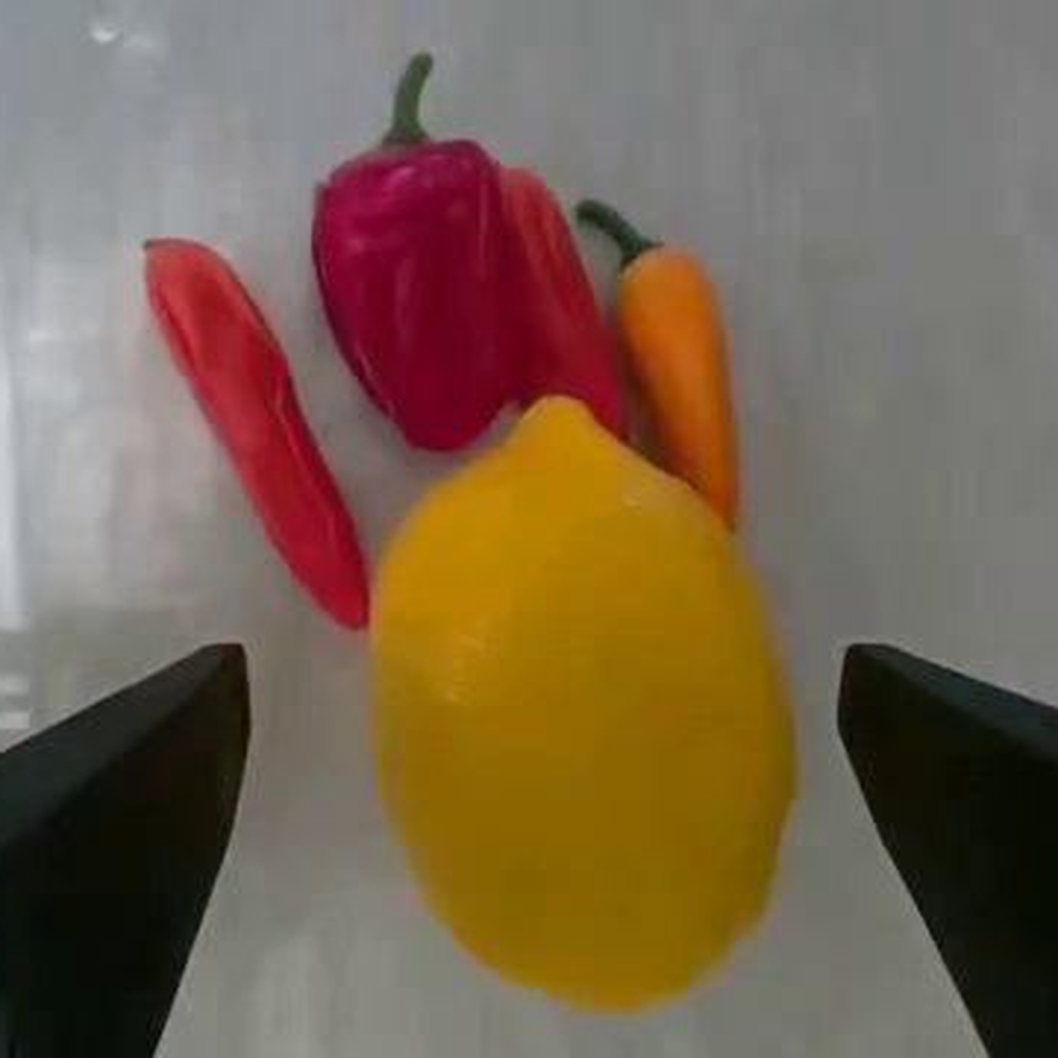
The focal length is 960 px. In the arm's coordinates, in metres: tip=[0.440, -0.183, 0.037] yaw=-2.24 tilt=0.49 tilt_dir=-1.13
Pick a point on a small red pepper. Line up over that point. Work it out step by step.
Small red pepper: at (227, 354)
Spot straight below the gripper: (548, 704)
Gap right in the image ≈ -0.037 m
Gap up in the image ≈ 0.043 m
Image right, in the arm's axes = (cos(yaw), sin(yaw)) = (cos(-2.24), sin(-2.24)) = (-0.620, -0.784)
Image up, in the arm's axes = (-sin(yaw), cos(yaw)) = (0.784, -0.620)
Move = gap right · image right + gap up · image up = -0.037 · (-0.620, -0.784) + 0.043 · (0.784, -0.620) = (0.057, 0.002) m
New position = tip + move = (0.440, -0.183) + (0.057, 0.002) = (0.497, -0.181) m
Distance to move = √(0.057² + 0.002²) = 0.057 m
Already lined up (within 0.02 m)? 0.057 ≥ 0.02, so no
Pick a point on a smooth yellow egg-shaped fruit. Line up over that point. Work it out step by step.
Smooth yellow egg-shaped fruit: at (580, 680)
Spot straight below the gripper: (548, 704)
Gap right in the image ≈ -0.003 m
Gap up in the image ≈ 0.004 m
Image right, in the arm's axes = (cos(yaw), sin(yaw)) = (cos(-2.24), sin(-2.24)) = (-0.620, -0.784)
Image up, in the arm's axes = (-sin(yaw), cos(yaw)) = (0.784, -0.620)
Move = gap right · image right + gap up · image up = -0.003 · (-0.620, -0.784) + 0.004 · (0.784, -0.620) = (0.005, 0.000) m
New position = tip + move = (0.440, -0.183) + (0.005, 0.000) = (0.445, -0.183) m
Distance to move = √(0.005² + 0.000²) = 0.005 m
Already lined up (within 0.02 m)? 0.005 < 0.02, so yes
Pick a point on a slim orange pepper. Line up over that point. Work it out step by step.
Slim orange pepper: at (665, 292)
Spot straight below the gripper: (548, 704)
Gap right in the image ≈ 0.021 m
Gap up in the image ≈ 0.055 m
Image right, in the arm's axes = (cos(yaw), sin(yaw)) = (cos(-2.24), sin(-2.24)) = (-0.620, -0.784)
Image up, in the arm's axes = (-sin(yaw), cos(yaw)) = (0.784, -0.620)
Move = gap right · image right + gap up · image up = 0.021 · (-0.620, -0.784) + 0.055 · (0.784, -0.620) = (0.030, -0.051) m
New position = tip + move = (0.440, -0.183) + (0.030, -0.051) = (0.470, -0.234) m
Distance to move = √(0.030² + (-0.051)²) = 0.059 m
Already lined up (within 0.02 m)? 0.059 ≥ 0.02, so no
